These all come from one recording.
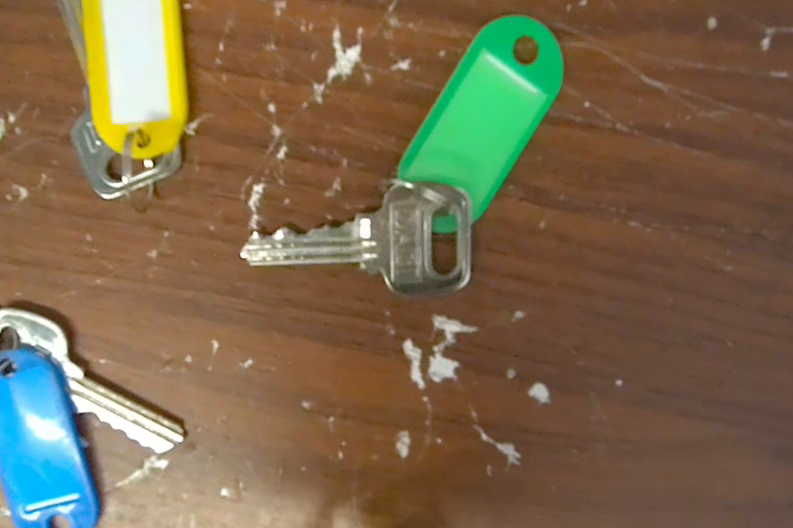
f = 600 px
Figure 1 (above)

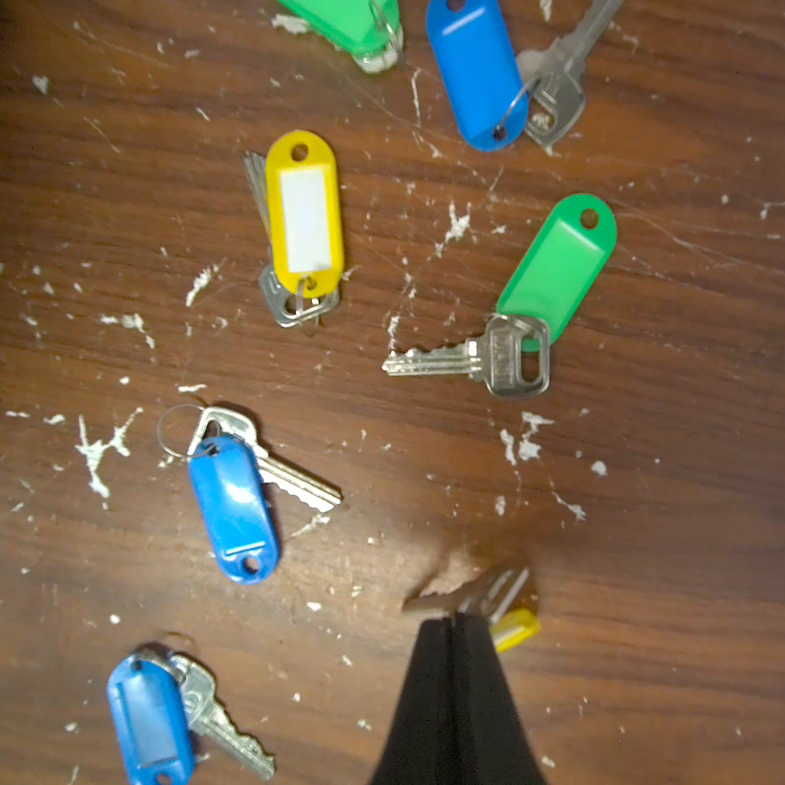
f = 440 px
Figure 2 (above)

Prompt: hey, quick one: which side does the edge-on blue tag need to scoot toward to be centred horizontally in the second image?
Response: Right

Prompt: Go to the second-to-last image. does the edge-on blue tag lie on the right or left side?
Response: Left

